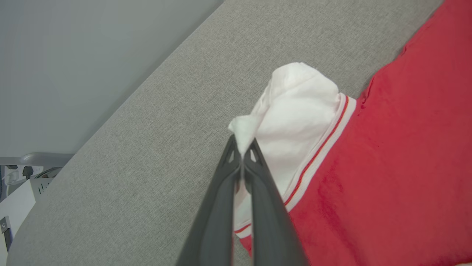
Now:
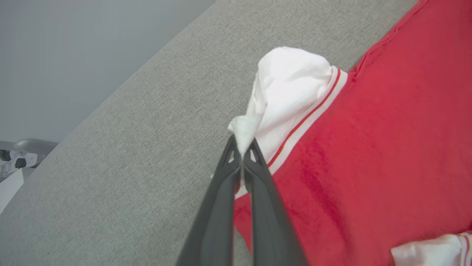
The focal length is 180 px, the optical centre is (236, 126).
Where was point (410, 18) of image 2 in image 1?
[429, 31]
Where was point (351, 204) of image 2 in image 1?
[368, 235]
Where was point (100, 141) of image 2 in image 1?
[108, 167]
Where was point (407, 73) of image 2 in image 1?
[426, 94]
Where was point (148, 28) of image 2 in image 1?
[146, 33]
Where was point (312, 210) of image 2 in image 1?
[329, 241]
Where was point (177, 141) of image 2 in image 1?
[187, 169]
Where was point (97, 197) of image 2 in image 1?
[110, 226]
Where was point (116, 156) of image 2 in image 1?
[125, 184]
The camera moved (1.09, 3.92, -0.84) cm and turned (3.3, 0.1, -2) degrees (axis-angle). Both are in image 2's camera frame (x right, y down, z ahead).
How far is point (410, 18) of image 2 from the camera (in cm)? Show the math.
In image 1: (429, 31)
Lens distortion: too large to triangulate
Depth ~ 19.2 cm
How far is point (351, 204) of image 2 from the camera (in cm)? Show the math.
In image 1: (368, 235)
Lens distortion: too large to triangulate
Depth ~ 15.4 cm
